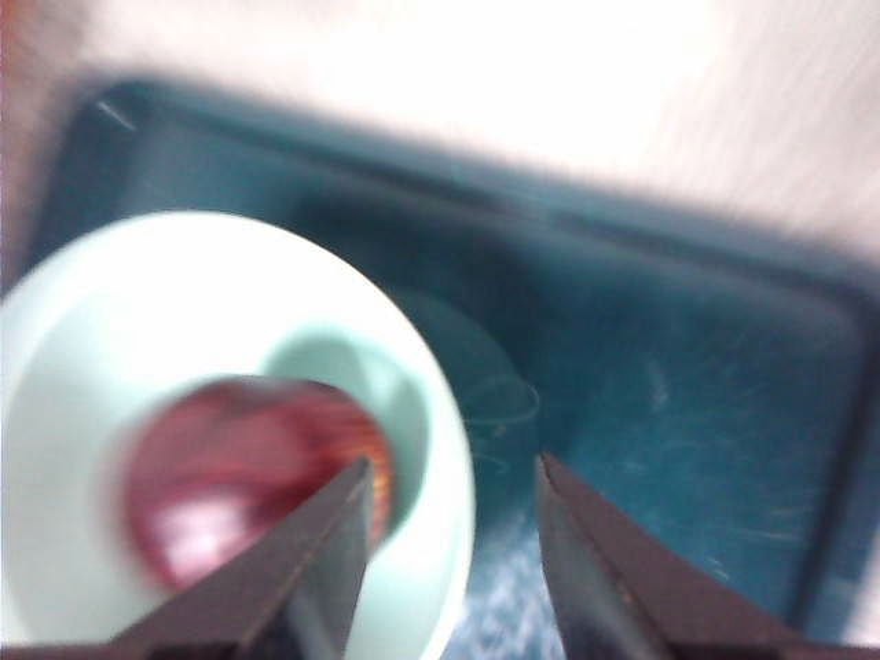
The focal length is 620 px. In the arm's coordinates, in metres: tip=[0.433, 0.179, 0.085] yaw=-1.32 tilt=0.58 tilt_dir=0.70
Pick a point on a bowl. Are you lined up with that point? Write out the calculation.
Bowl: pixel (162, 303)
Where the gripper would land: (455, 477)
Gap right in the picture ≈ -0.076 m
Gap up in the picture ≈ 0.039 m
Picture right, in the arm's axes = (cos(yaw), sin(yaw)) = (cos(-1.32), sin(-1.32)) = (0.248, -0.969)
Picture up, in the arm's axes = (-sin(yaw), cos(yaw)) = (0.969, 0.248)
Move = gap right · picture right + gap up · picture up = -0.076 · (0.248, -0.969) + 0.039 · (0.969, 0.248) = (0.019, 0.083) m
Goal = tip + move = (0.433, 0.179) + (0.019, 0.083) = (0.452, 0.262) m
Distance to move = √(0.019² + 0.083²) = 0.085 m
Lined up (within 0.02 m)? 0.085 ≥ 0.02, so no
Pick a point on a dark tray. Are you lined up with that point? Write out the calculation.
Dark tray: pixel (689, 356)
Where the gripper would land: (455, 477)
Gap right in the picture ≈ 0.050 m
Gap up in the picture ≈ 0.029 m
Picture right, in the arm's axes = (cos(yaw), sin(yaw)) = (cos(-1.32), sin(-1.32)) = (0.248, -0.969)
Picture up, in the arm's axes = (-sin(yaw), cos(yaw)) = (0.969, 0.248)
Move = gap right · picture right + gap up · picture up = 0.050 · (0.248, -0.969) + 0.029 · (0.969, 0.248) = (0.041, -0.041) m
Goal = tip + move = (0.433, 0.179) + (0.041, -0.041) = (0.474, 0.138) m
Distance to move = √(0.041² + (-0.041)²) = 0.058 m
Lined up (within 0.02 m)? 0.058 ≥ 0.02, so no
